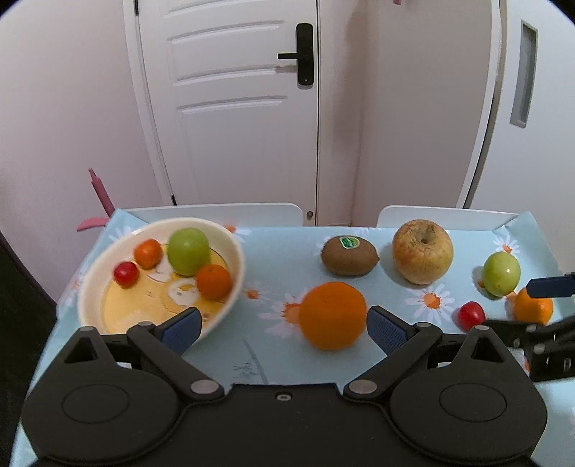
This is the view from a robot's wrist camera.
> How far back from the lens is the cherry tomato at (126, 274) in mm? Answer in a sentence.
From the lens, the cherry tomato at (126, 274) is about 273 millimetres away.
> Give the 3D distance separating the white door at (234, 108) and the green apple at (189, 250). (Unit: mm) Answer in a sentence.
The green apple at (189, 250) lies at a distance from the white door at (234, 108) of about 974 millimetres.
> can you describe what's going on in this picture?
a table with a light blue floral cover has fruit-like items spread over it, and more of them sit in a white dish on the left. a black gripper reaches in from the bottom, and there are white cabinet doors behind the table.
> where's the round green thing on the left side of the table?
it's in the white oval dish, along with some red and orange pieces.
> Find the depth of the kiwi at (349, 256). (Unit: mm) Answer in a sentence.
In camera coordinates, the kiwi at (349, 256) has a depth of 279 millimetres.
> What is the distance between the camera and the big yellow apple at (422, 252) in mm? Answer in a sentence.
Along the camera's viewing axis, the big yellow apple at (422, 252) is 249 millimetres out.
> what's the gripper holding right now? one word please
nothing
